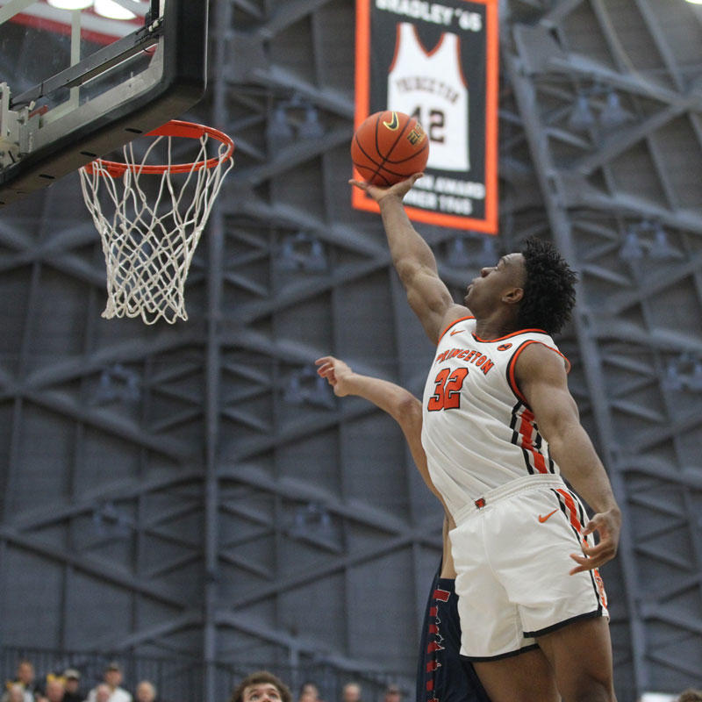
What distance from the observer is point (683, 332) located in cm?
1883

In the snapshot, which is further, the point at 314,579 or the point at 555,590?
the point at 314,579

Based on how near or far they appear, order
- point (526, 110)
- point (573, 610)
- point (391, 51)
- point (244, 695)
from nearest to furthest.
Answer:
1. point (573, 610)
2. point (244, 695)
3. point (391, 51)
4. point (526, 110)

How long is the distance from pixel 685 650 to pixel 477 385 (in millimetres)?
16075

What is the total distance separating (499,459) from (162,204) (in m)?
12.4

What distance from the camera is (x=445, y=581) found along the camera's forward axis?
412 cm

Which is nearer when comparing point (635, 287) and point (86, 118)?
point (86, 118)

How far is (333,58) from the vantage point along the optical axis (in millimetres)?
17734

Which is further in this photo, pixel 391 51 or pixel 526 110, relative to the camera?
pixel 526 110

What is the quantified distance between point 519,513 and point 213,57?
14.2 m

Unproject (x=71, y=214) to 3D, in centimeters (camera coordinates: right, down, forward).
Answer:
(-428, -209, 1769)

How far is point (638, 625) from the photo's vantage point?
18484mm

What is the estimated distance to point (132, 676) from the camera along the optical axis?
1747cm

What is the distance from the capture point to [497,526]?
150 inches

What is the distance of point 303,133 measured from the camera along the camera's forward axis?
1731cm

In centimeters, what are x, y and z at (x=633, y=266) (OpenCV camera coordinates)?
(452, -135, 1845)

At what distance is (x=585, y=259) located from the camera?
60.6ft

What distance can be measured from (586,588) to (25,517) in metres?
15.5

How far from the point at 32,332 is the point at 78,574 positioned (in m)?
3.84

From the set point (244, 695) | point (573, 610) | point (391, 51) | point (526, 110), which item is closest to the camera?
point (573, 610)

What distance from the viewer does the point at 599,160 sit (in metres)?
18.1

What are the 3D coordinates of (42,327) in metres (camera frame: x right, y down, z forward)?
(-4.82, -0.36, 18.05)

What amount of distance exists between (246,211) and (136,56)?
42.4 ft
